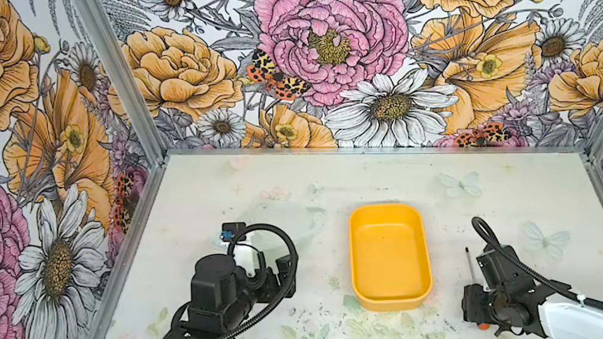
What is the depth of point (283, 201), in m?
1.129
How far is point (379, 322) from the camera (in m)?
0.932
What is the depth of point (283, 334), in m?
0.915
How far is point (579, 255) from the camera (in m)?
1.039
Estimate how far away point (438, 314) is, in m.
0.942
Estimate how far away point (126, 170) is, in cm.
112.5
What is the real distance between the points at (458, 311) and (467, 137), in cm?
51.5
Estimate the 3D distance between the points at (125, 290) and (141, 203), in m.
0.293
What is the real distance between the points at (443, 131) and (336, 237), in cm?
43.0
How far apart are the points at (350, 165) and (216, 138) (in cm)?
37.8
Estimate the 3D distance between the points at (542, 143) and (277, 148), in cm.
74.1
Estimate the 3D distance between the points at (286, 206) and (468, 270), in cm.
45.3
